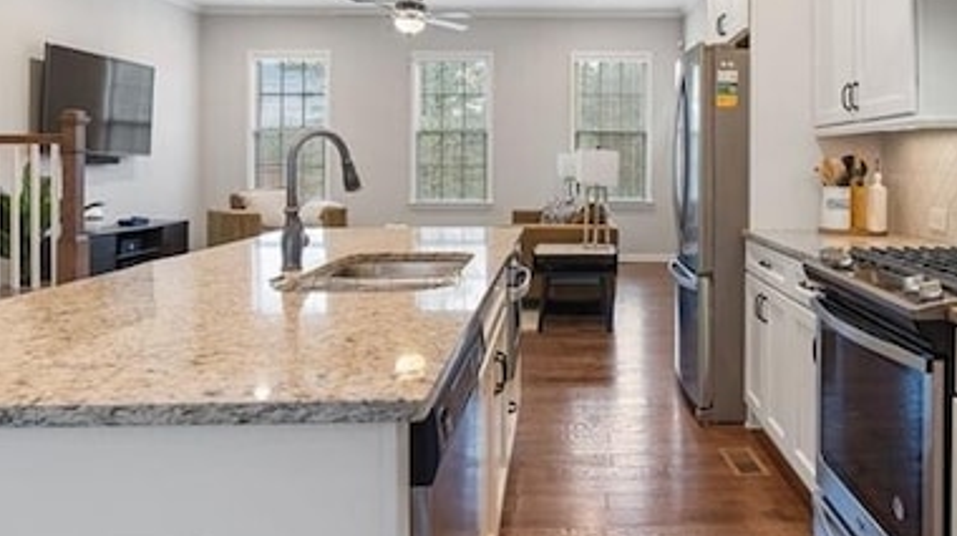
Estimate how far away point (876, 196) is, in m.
3.605
